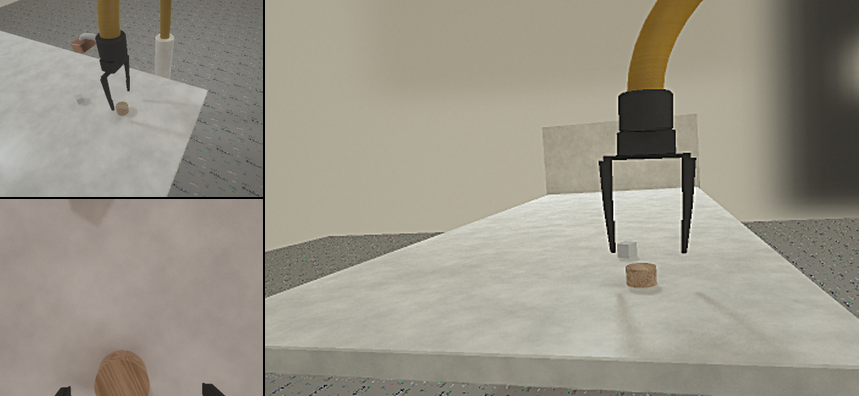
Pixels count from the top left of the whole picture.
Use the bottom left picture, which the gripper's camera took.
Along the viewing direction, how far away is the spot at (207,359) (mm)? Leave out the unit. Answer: 210
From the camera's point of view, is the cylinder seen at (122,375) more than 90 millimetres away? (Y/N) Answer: Y
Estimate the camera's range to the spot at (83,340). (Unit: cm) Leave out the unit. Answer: 20.7
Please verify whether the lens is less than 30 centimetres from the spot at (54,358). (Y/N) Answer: Y
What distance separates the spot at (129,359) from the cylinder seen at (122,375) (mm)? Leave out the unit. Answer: 12
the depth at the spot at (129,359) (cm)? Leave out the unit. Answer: 18.8
